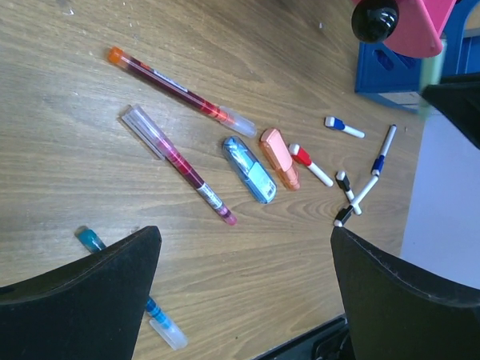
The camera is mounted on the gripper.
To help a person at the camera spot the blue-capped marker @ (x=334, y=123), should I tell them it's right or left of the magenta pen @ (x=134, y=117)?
Right.

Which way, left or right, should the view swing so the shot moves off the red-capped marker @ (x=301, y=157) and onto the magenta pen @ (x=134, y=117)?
Left.

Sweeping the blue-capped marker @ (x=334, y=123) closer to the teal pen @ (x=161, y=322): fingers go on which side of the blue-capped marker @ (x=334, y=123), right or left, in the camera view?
Right.

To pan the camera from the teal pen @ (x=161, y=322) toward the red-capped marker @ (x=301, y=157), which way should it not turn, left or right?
Left.

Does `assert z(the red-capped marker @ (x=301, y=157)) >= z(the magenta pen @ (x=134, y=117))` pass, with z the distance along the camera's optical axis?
Yes.

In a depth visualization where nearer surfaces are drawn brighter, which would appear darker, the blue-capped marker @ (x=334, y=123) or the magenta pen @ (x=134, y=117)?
The blue-capped marker.

